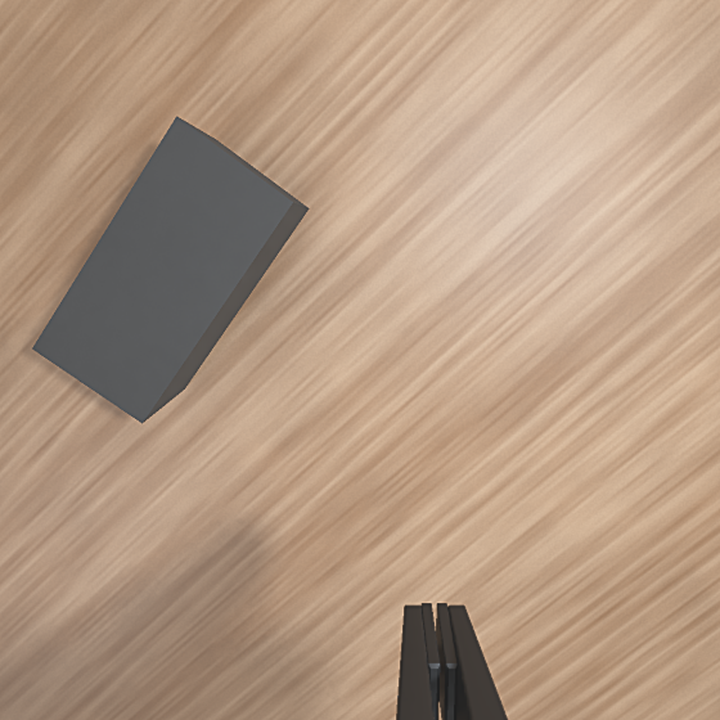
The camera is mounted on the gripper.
Relative to where the hand is now, is the block near <170, 273> left or right? Answer: left
Horizontal and vertical move so the jaws point at pixel <530, 161> in mm? Roughly is fine. Answer: right: 45 and up: 90
How much more forward travel do the fingers need to be level with the block near <170, 273> in mm? Roughly is fine. Leave out the unit. Answer: 90
hmm, pixel <705, 57>... left of my hand or right? Answer: right
